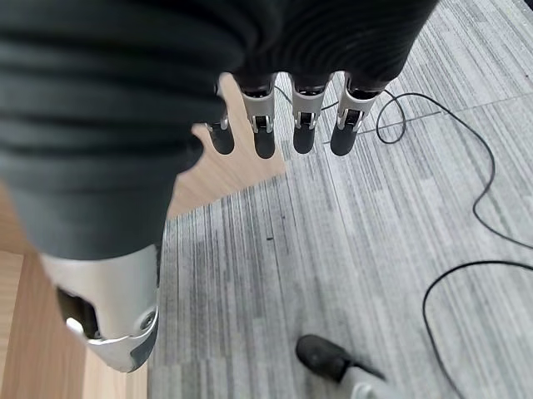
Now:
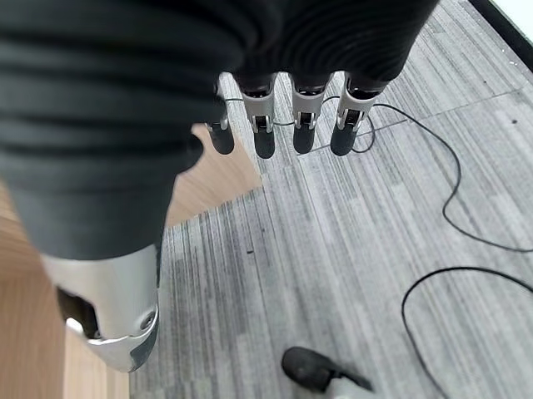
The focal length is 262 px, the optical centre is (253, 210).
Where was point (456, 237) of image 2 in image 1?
[485, 236]
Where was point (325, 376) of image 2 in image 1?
[339, 365]
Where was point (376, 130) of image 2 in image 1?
[408, 120]
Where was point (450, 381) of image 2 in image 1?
[466, 380]
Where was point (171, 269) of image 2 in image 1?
[192, 250]
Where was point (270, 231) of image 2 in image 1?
[290, 219]
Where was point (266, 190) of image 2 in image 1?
[288, 177]
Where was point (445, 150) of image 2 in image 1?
[479, 146]
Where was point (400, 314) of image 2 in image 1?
[420, 310]
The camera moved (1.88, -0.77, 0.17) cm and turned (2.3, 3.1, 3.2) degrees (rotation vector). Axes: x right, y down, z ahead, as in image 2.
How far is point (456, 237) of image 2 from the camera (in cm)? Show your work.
In image 1: (485, 236)
Lens distortion: small
Corrected for the turn = (485, 236) rotated by (-2.3, -3.1, -3.2) degrees = (463, 233)
Parallax in x = 463 - 456 = 7 px, too small to triangulate
Depth ≈ 58.5 cm
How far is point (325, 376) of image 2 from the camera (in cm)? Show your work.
In image 1: (339, 365)
Lens distortion: small
Corrected for the turn = (339, 365) rotated by (-2.3, -3.1, -3.2) degrees = (334, 372)
Parallax in x = 334 - 325 = 9 px, too small to triangulate
Depth ≈ 51.4 cm
